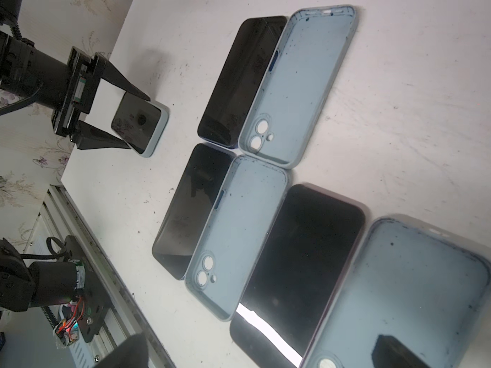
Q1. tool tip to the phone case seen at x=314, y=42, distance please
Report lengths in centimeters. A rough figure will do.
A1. 26 cm

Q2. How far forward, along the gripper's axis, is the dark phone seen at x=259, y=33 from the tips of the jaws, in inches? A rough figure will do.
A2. 11 in

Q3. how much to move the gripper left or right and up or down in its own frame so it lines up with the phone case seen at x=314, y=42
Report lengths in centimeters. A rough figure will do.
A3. 6 cm to the right, 12 cm up

